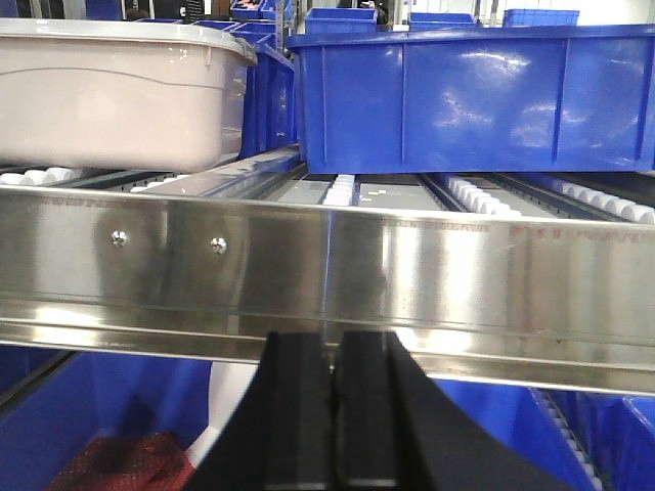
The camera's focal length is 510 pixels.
**how far is it point (465, 118) to point (108, 177)
I need it in centimeters. Answer in JSON.**
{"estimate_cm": 43.0}

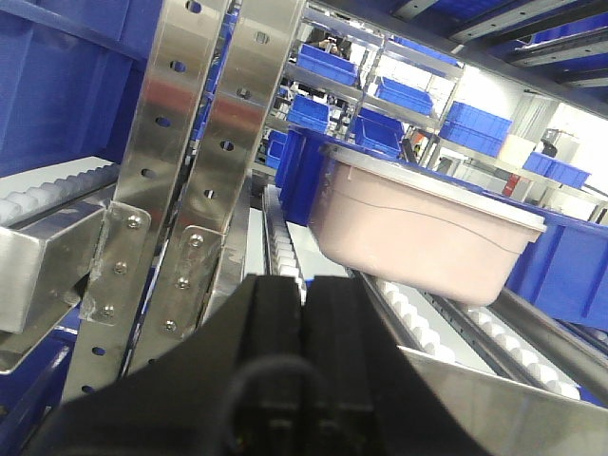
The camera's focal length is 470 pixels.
**how far is it point (505, 220) to point (105, 356)
I need it in centimeters. Answer in JSON.**
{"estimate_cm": 50.6}

